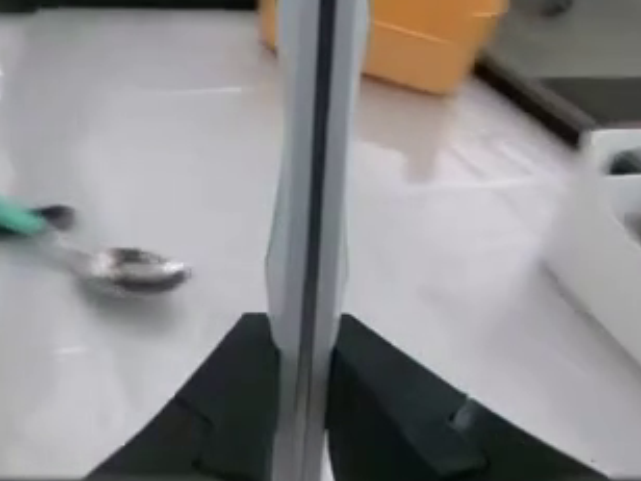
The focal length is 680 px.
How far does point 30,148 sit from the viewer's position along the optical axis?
0.397 meters

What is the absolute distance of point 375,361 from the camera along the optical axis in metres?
0.088

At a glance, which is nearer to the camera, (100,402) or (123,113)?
(100,402)

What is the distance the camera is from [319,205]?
8.4cm

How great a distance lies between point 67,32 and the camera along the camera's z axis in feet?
1.768

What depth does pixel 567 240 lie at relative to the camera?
40.1cm

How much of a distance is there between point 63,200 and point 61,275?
62 mm

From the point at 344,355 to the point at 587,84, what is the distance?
323.9 cm

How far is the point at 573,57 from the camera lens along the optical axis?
327.6 cm

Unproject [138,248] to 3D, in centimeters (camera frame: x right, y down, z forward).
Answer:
(-9.6, 0.4, 34.6)

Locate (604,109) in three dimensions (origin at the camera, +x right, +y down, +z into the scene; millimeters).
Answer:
(1119, -526, 2856)

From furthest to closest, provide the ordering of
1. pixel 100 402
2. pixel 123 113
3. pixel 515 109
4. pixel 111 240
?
pixel 515 109, pixel 123 113, pixel 111 240, pixel 100 402

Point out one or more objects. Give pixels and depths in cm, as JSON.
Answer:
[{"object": "mint-green-handled spoon", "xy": [130, 271], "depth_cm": 31.1}]

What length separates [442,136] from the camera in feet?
1.762

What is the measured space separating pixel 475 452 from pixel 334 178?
3.5cm

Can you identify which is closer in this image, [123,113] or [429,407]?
[429,407]

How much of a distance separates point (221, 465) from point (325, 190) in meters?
0.036

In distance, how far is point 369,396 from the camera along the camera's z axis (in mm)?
79
